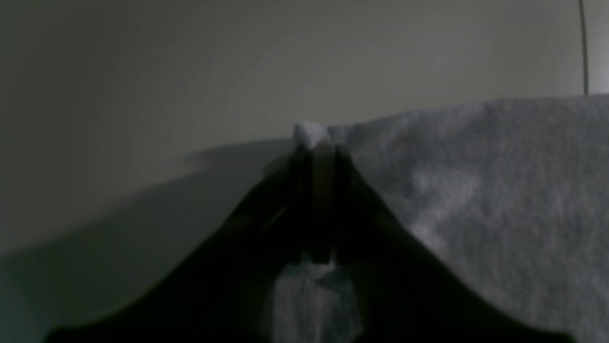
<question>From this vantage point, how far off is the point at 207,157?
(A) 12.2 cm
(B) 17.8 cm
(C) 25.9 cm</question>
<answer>A</answer>
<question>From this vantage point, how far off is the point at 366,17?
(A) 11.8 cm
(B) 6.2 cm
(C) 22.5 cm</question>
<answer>A</answer>
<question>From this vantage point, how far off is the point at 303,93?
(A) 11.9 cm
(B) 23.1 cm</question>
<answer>A</answer>
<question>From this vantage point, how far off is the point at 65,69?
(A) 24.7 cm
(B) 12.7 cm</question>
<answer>B</answer>
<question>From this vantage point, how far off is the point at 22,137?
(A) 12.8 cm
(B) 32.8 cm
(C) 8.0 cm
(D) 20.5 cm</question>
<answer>A</answer>
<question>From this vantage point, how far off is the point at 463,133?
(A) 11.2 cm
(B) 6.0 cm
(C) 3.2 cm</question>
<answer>A</answer>
